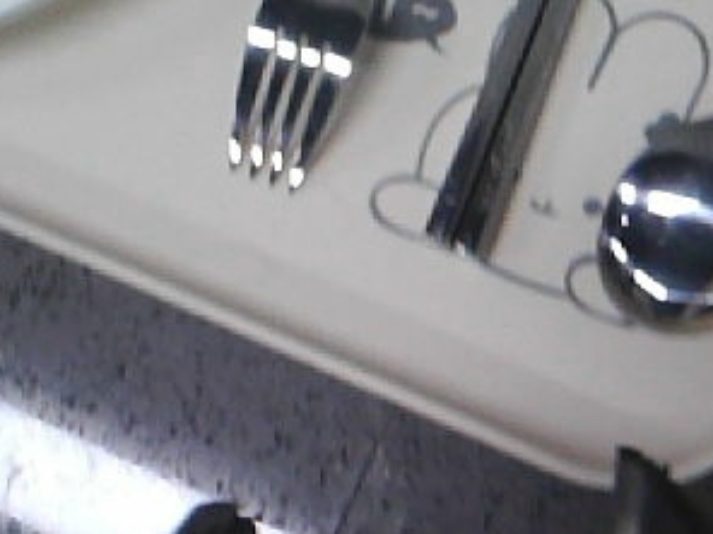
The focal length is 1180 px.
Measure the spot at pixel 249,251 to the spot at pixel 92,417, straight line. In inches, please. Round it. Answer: About 2 inches.
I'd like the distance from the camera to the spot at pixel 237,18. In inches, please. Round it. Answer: About 11 inches.
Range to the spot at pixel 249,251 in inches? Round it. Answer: About 11 inches.
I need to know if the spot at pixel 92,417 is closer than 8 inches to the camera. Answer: Nope.
